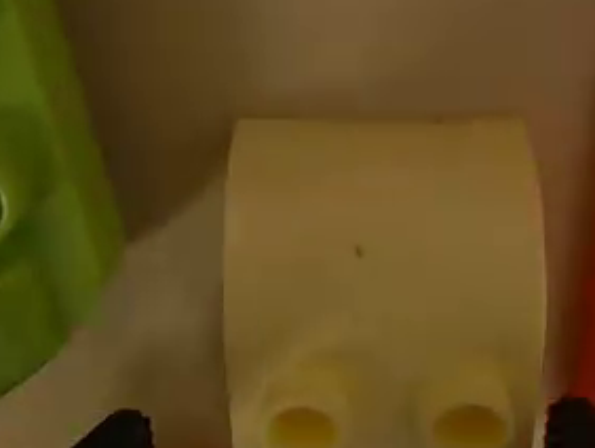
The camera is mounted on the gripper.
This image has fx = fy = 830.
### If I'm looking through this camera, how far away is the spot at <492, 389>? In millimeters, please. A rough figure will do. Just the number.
80

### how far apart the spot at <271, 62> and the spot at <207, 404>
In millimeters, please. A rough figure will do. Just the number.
50

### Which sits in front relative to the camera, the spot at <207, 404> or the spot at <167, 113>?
spot at <167, 113>

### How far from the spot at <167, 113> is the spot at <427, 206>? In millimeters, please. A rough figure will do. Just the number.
33

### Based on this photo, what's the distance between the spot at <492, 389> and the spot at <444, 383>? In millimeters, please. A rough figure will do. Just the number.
5

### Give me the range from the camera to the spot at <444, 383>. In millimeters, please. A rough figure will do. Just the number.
81

